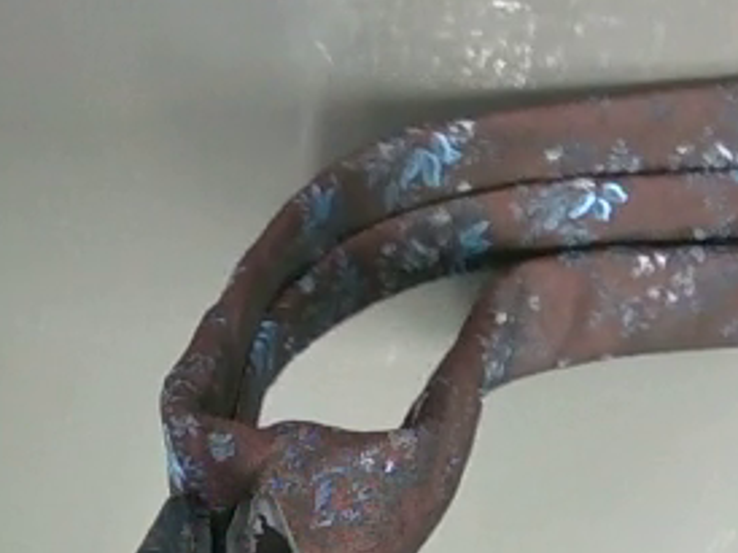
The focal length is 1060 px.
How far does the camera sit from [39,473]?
259 mm

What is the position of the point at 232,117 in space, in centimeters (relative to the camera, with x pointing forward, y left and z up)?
(23.0, 3.0, 3.4)

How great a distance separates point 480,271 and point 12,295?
0.11 meters

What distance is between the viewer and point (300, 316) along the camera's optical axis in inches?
9.36

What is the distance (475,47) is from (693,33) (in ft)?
0.16

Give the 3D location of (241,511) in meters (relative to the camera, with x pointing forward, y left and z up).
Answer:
(0.133, 0.016, -0.030)

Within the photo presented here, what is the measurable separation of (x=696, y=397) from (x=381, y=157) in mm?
120

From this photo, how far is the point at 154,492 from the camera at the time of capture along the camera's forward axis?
27.0 cm

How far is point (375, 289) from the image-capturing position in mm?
247

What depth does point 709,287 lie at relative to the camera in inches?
10.51

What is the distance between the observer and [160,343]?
250 mm

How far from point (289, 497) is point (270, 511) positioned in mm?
12

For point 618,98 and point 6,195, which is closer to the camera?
point 6,195

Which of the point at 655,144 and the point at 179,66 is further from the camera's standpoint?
the point at 655,144

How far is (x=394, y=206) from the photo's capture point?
0.24 m

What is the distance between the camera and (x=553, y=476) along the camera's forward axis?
0.30 metres

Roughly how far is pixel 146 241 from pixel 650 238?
11.8 cm

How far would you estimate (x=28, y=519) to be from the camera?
265 millimetres

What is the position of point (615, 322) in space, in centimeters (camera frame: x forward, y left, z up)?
(26.6, -5.9, -1.2)

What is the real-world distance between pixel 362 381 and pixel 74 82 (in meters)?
0.10

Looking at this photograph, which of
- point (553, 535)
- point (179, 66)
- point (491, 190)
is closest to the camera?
point (179, 66)

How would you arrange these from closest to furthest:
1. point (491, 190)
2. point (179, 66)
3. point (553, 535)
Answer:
point (179, 66) → point (491, 190) → point (553, 535)
